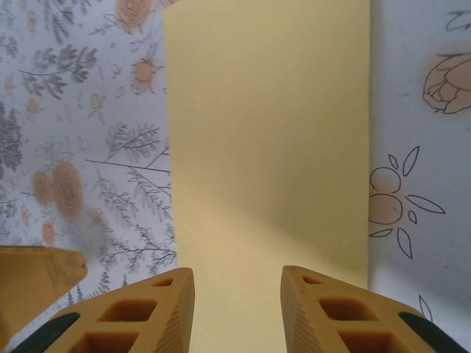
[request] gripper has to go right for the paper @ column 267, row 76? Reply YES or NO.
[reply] YES
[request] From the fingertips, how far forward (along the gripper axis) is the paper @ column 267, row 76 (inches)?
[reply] approximately 2.1 in
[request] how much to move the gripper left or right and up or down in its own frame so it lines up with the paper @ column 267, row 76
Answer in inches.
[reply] right: 0.5 in / up: 2.2 in
